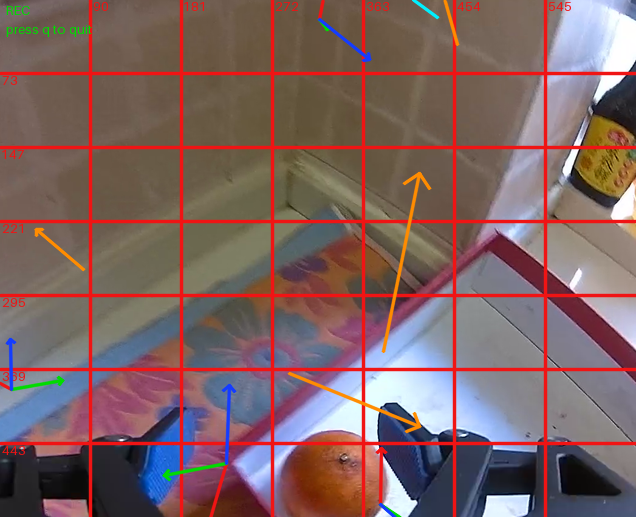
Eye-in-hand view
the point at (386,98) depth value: 32.6 cm.
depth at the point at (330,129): 38.3 cm.
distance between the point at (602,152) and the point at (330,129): 31.2 cm.
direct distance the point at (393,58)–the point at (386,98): 3.3 cm.
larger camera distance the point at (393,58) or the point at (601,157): The point at (601,157).
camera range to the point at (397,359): 30.1 cm.
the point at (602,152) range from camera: 42.9 cm.
